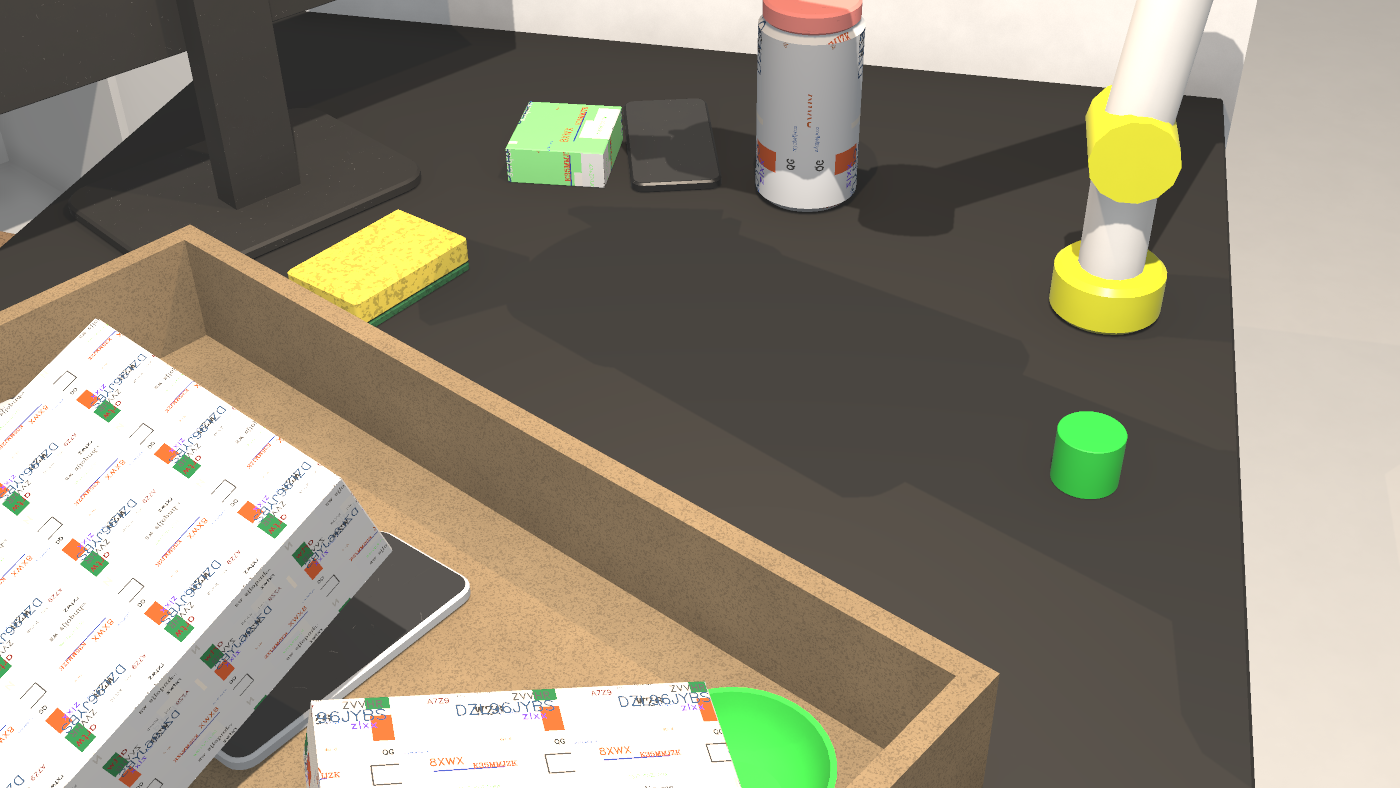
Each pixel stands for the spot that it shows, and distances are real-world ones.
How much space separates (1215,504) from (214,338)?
62.9cm

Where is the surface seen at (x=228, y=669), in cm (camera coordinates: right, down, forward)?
(-20.2, 11.8, 68.0)

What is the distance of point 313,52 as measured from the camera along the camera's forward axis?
1396 millimetres

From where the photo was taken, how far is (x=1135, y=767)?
0.743 metres

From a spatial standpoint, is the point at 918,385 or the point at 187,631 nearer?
the point at 187,631

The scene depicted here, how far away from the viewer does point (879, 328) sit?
40.97 inches

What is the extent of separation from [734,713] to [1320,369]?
159.0 cm

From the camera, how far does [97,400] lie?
2.400 feet

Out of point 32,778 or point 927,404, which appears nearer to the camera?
point 32,778

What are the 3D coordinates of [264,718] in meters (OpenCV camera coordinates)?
(-0.208, 0.155, 0.757)

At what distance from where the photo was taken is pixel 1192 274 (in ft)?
3.580

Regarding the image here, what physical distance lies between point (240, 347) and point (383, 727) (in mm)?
445

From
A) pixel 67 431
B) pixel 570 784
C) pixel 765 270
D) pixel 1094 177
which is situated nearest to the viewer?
pixel 570 784

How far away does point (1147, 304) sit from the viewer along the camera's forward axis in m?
1.020

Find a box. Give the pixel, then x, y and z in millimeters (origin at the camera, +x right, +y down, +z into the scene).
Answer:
[565,144], at (-101, -187, 1189)

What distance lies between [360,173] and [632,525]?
1.663 feet

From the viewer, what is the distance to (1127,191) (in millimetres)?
973

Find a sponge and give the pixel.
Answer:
(384, 266)

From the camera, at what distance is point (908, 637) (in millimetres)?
708
